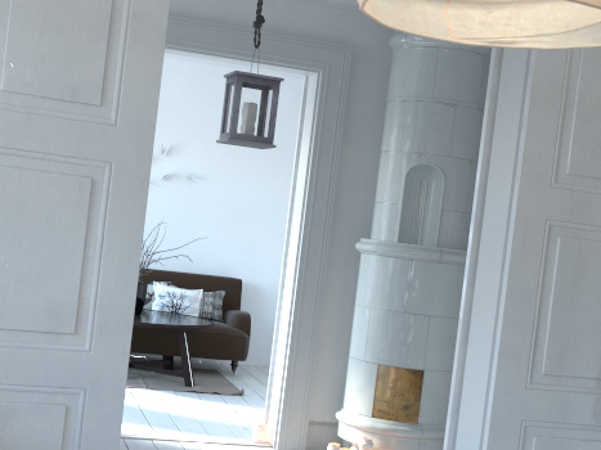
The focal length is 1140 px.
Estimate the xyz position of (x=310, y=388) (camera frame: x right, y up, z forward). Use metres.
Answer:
(0.06, -1.01, 6.97)

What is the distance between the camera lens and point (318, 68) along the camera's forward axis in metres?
6.95

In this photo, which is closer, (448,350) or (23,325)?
(23,325)

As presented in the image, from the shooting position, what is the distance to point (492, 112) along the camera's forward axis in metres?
4.32

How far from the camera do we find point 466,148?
6.65 m

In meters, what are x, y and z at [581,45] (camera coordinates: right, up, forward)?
(0.32, 0.21, 1.31)

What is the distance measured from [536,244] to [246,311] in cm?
657

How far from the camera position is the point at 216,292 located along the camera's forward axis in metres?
10.5

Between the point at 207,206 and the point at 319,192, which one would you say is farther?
the point at 207,206

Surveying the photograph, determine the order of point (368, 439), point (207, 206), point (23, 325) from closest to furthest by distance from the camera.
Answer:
point (23, 325) → point (368, 439) → point (207, 206)

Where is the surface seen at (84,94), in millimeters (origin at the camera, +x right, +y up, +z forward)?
(-667, 403, 3578)

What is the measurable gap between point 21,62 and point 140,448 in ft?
11.5

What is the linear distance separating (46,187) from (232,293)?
7.18m

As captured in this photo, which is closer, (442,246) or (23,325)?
(23,325)

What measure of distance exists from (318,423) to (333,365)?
37 centimetres

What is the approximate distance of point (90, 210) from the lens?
3.61m

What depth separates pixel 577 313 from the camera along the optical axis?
4.04 m

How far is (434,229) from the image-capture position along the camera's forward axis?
6.65 m

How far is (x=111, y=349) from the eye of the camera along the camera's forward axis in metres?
3.64

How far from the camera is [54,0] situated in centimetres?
353

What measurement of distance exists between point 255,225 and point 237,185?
1.38ft

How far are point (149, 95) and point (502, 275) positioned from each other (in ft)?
4.58

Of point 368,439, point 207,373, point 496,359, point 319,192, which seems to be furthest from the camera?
point 207,373
